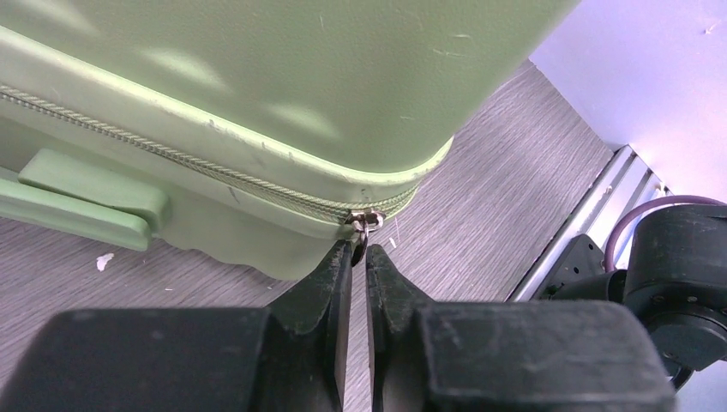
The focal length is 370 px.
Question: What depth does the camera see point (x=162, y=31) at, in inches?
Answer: 3.3 in

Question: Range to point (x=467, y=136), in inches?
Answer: 14.6 in

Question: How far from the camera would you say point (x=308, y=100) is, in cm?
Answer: 9.2 cm

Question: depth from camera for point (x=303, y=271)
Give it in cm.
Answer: 19.3 cm

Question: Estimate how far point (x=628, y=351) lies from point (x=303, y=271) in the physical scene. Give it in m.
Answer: 0.172 m

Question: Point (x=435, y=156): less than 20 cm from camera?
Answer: yes

